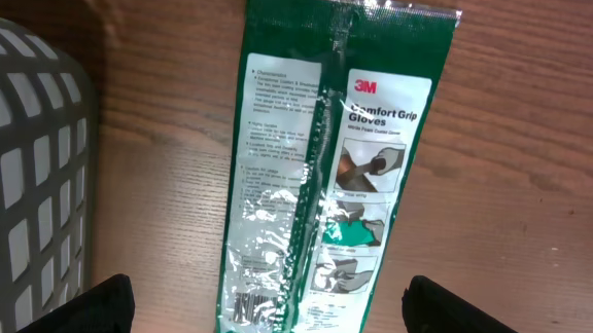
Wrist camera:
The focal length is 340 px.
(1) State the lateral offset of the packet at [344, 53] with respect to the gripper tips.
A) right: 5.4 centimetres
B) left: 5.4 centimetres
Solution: A
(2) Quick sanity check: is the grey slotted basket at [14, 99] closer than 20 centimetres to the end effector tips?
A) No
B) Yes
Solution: B
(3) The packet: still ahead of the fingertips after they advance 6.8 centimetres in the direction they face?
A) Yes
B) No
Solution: A
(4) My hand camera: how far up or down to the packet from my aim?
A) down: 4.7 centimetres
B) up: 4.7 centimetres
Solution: B
